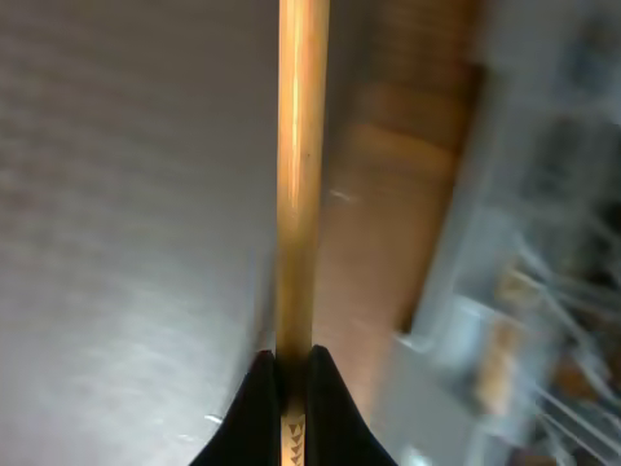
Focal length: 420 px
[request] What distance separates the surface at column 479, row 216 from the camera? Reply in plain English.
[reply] Depth: 23.8 cm.
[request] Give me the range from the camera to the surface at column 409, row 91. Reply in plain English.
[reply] About 23.3 cm.
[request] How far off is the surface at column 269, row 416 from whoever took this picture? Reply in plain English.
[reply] The surface at column 269, row 416 sits about 6.5 cm away.
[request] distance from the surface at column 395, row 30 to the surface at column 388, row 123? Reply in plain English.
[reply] They're about 5.0 cm apart.
